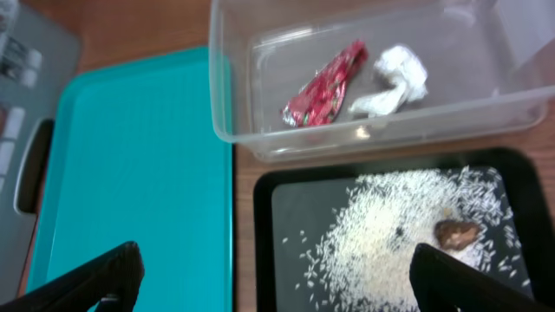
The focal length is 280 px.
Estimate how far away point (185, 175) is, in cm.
38.3
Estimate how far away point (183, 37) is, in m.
0.45
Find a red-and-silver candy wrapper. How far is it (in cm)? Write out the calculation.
Pixel: (310, 109)
Edges: (316, 74), (342, 100)
Span in the image = sqrt((342 - 316)^2 + (100 - 74)^2) = 37 px
Physical span: about 4.5 cm
Depth = focal length * physical span / span in the image = 280 * 4.5 / 37 = 34.1 cm
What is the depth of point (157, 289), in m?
0.35
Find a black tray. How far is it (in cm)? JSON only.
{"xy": [512, 164], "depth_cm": 27.4}
